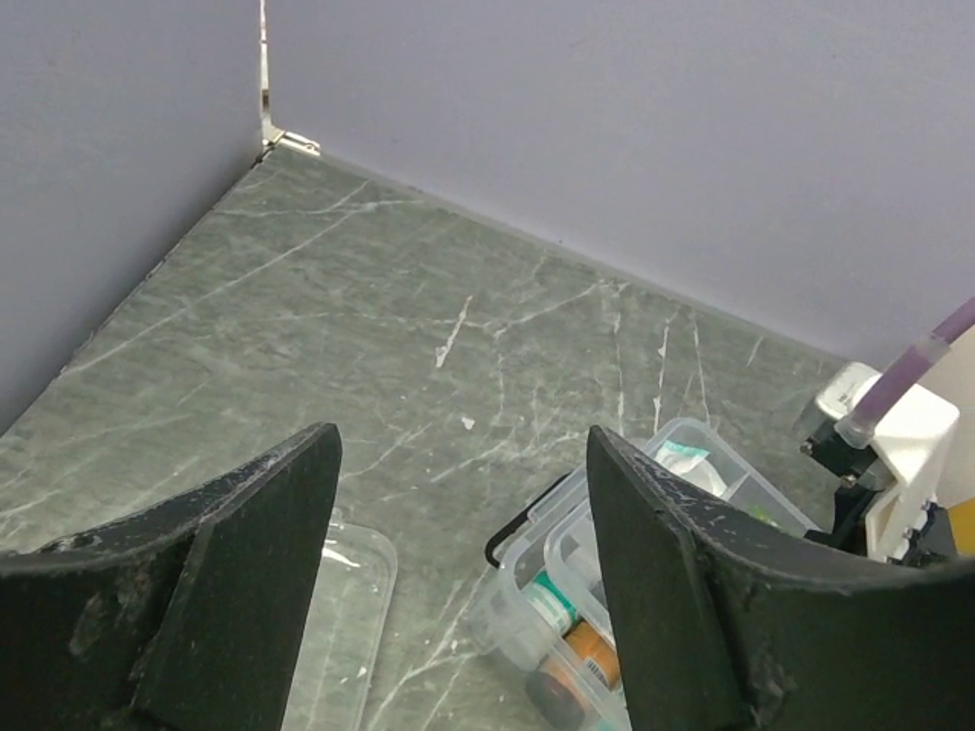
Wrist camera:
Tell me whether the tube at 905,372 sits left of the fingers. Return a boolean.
False
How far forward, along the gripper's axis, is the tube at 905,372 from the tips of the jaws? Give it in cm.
5.0cm.
